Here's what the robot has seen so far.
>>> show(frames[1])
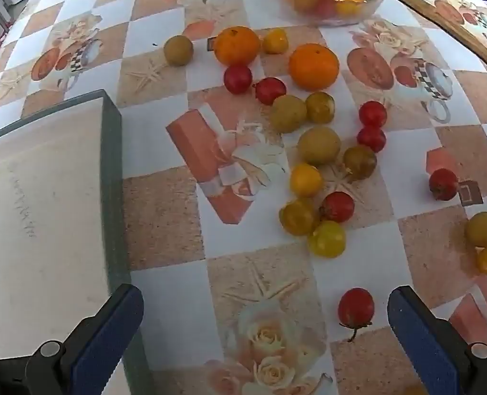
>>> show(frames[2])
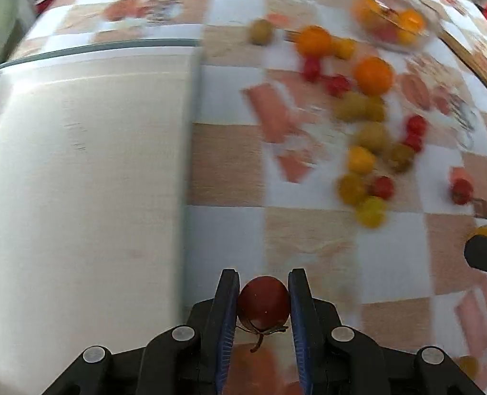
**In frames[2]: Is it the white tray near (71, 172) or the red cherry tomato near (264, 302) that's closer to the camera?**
the red cherry tomato

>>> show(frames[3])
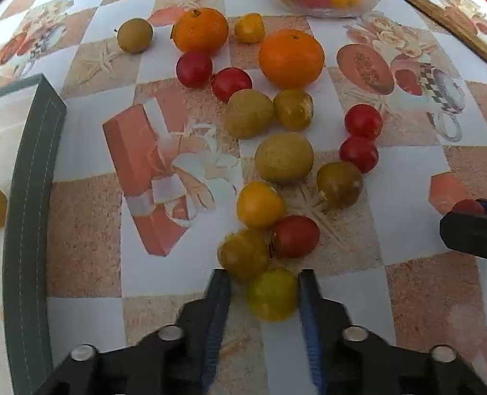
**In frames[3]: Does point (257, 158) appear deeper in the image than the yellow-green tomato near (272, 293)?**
yes

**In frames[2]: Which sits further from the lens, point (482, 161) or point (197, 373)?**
point (482, 161)

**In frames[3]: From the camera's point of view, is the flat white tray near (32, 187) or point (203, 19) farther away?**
point (203, 19)

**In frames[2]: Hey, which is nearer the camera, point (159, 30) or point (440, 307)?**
point (440, 307)

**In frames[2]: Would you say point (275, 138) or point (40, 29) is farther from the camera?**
point (40, 29)

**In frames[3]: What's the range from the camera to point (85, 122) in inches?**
about 6.5 inches

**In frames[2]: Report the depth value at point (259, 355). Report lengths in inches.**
about 6.3 inches

